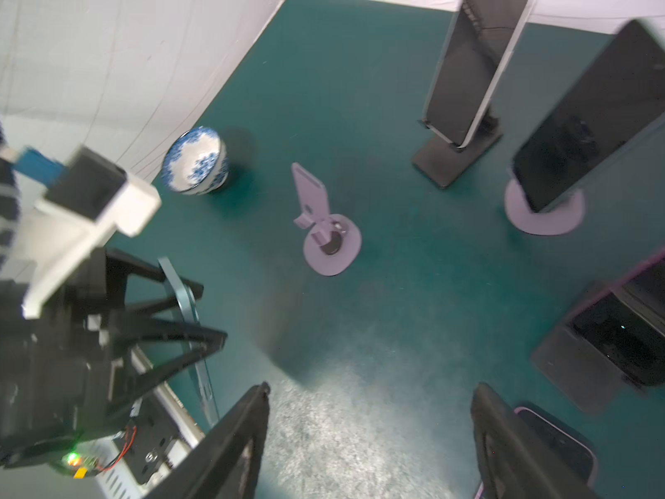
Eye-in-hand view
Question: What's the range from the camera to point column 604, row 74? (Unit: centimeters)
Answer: Its depth is about 18.0 centimeters.

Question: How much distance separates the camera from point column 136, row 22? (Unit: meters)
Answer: It's about 0.526 meters away.

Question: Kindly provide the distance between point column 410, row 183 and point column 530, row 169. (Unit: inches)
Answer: approx 6.1 inches

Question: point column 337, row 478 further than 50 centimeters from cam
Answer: No.

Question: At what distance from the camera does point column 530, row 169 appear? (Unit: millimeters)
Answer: Estimated at 261 millimeters.

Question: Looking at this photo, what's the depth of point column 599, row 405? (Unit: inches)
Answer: Approximately 9.2 inches.

